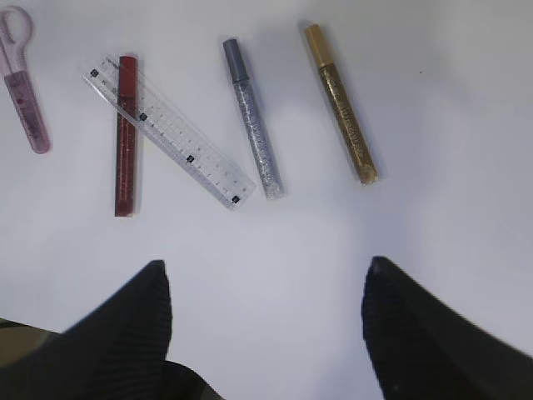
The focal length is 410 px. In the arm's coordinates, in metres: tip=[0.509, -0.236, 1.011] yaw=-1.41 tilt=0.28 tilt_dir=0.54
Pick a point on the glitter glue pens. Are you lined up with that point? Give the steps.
Glitter glue pens: pixel (252, 117)
Going straight down, the gripper lands at: (287, 171)
Error right in the picture ≈ -0.027 m
Error up in the picture ≈ 0.044 m
Picture right, in the arm's axes = (cos(yaw), sin(yaw)) = (cos(-1.41), sin(-1.41)) = (0.160, -0.987)
Picture up, in the arm's axes = (-sin(yaw), cos(yaw)) = (0.987, 0.160)
Move = error right * picture right + error up * picture up = -0.027 * (0.160, -0.987) + 0.044 * (0.987, 0.160) = (0.039, 0.034) m
New position = tip + move = (0.509, -0.236) + (0.039, 0.034) = (0.548, -0.202) m
Distance to move = sqrt(0.039^2 + 0.034^2) = 0.052 m
Lined up (within 0.02 m)? 0.052 >= 0.02, so no
